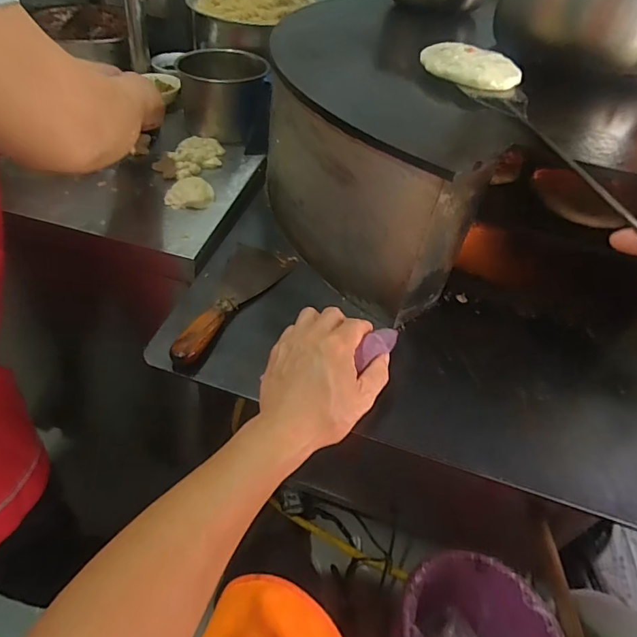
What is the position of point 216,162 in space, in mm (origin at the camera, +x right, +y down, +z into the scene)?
(-159, -241, 688)

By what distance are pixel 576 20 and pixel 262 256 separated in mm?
456

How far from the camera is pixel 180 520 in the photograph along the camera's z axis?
0.338m

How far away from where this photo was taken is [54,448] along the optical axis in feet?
3.789

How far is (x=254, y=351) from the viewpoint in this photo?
1.583 ft

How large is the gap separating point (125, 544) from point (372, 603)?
0.850 meters

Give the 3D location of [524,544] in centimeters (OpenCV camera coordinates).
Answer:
(37.2, 40.7, 91.2)

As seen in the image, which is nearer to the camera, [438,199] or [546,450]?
[438,199]

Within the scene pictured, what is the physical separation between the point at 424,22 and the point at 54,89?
2.103ft

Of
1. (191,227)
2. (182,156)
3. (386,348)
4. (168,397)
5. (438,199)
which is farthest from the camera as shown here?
(168,397)

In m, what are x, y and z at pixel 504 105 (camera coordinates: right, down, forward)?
(0.183, -0.212, 0.454)

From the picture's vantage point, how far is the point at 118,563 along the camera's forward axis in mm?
311

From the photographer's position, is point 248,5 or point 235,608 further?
point 248,5

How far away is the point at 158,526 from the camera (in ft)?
1.090

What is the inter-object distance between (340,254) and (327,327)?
0.115m

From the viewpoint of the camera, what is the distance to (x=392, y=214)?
1.451ft

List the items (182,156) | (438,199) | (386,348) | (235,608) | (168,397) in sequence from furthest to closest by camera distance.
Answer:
(168,397) > (182,156) > (235,608) > (386,348) > (438,199)

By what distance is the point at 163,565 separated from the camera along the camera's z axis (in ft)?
1.028

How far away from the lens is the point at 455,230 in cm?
46.2

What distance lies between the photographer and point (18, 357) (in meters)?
1.009

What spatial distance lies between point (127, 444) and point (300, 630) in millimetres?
683

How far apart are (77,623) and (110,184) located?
1.775 feet
